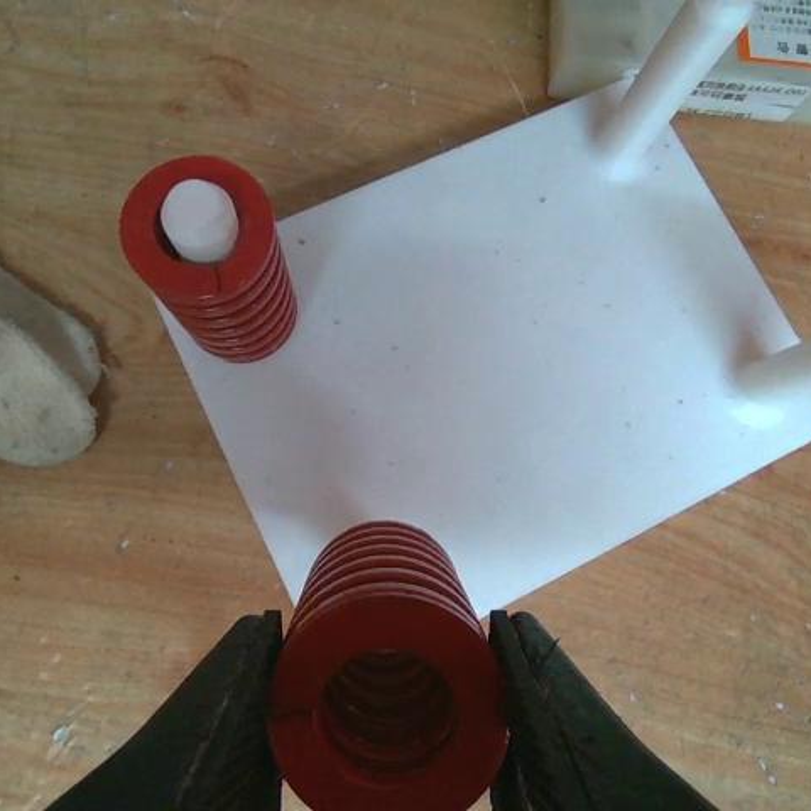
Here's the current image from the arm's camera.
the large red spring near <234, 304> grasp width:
3 centimetres
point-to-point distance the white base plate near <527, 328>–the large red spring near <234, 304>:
8 centimetres
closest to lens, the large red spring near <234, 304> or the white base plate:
the large red spring
